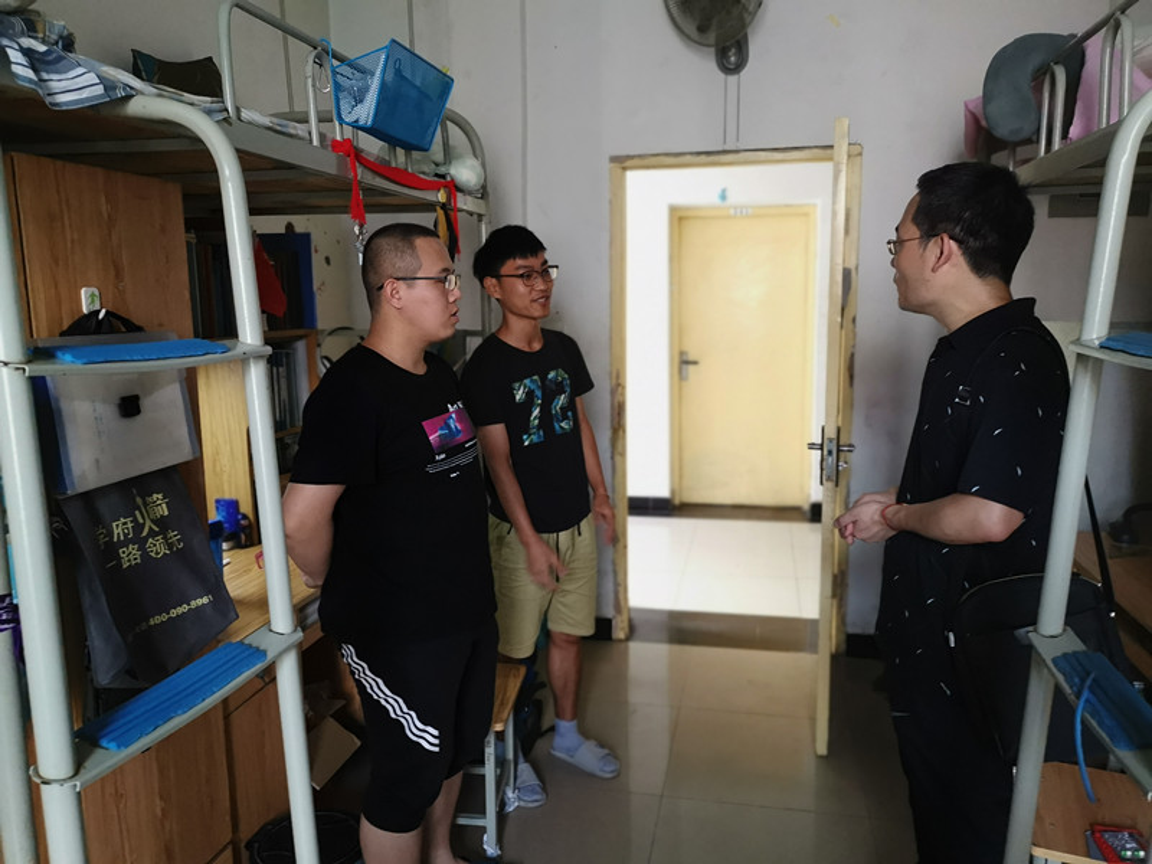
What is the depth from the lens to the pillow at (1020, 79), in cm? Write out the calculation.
Opposite edges: (1030, 33), (1030, 141)
Real size parallel to the image plane ≈ 34.0 cm
Size in pixels = 141 - 33 = 108 px
Focal length ≈ 900 px
Depth = focal length × real size / size in pixels = 900 × 34.0 / 108 = 283.3 cm
